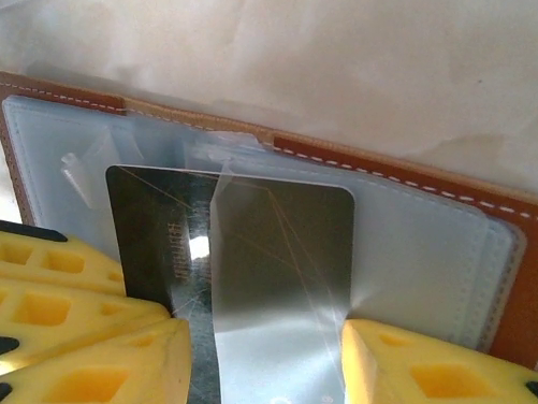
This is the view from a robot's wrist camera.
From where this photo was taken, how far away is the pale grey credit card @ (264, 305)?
97 millimetres
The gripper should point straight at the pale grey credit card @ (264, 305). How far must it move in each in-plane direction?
1 millimetre left, then 4 millimetres up
